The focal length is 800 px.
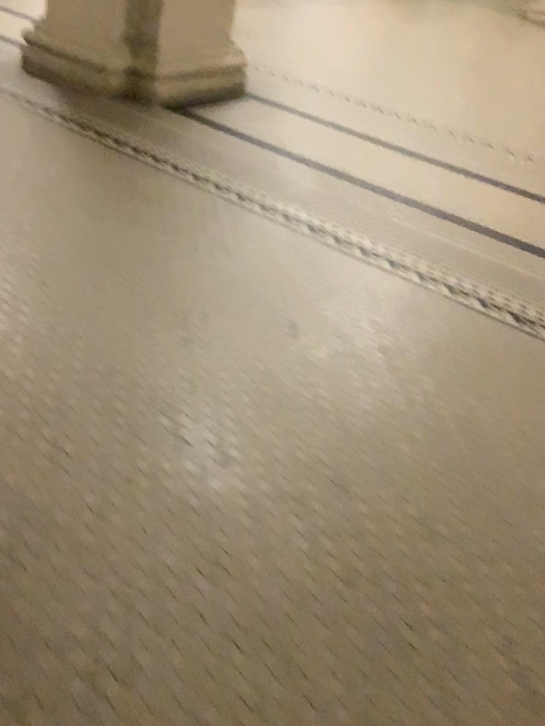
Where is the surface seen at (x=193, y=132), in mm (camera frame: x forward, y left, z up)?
(4076, 405, 1186)

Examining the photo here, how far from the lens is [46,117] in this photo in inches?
149

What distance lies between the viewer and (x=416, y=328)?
263 centimetres

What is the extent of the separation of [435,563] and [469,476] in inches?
13.4

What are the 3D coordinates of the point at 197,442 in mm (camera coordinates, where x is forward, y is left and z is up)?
(1908, 178, -187)

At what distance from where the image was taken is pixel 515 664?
1545 millimetres

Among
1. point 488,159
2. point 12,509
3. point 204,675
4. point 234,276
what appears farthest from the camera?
point 488,159

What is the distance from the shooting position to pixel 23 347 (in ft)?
6.93

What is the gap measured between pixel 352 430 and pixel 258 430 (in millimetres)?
253

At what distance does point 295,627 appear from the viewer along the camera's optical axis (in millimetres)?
1520

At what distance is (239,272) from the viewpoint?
2716mm

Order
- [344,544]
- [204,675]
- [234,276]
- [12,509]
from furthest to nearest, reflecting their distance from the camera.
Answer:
[234,276] > [344,544] > [12,509] > [204,675]

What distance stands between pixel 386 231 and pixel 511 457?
1465 mm

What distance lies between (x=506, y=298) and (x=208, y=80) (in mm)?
2516

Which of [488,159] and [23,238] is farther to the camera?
[488,159]

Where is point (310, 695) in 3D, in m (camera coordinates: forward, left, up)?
(1.40, -0.06, -0.56)

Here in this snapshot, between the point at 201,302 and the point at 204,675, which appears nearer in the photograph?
the point at 204,675

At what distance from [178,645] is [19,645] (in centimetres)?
27

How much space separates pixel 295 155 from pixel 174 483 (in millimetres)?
2628

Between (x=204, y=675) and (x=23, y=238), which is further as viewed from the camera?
(x=23, y=238)

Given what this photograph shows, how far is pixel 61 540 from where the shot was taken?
1581 mm

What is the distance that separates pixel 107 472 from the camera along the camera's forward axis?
177 cm

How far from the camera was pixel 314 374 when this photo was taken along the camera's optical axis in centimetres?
227
